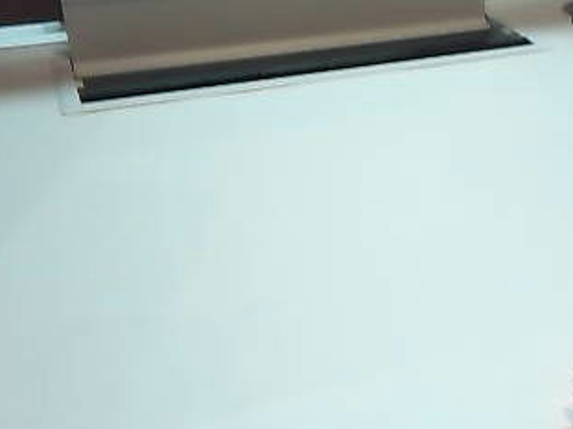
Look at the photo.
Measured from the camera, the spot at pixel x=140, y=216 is 48.0 cm away.
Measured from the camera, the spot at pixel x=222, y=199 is 49.2 cm away.
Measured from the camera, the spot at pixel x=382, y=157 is 53.0 cm away.
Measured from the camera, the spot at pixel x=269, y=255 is 44.0 cm away.
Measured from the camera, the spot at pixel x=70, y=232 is 47.0 cm away.
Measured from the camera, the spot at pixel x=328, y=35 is 73.0 cm away.
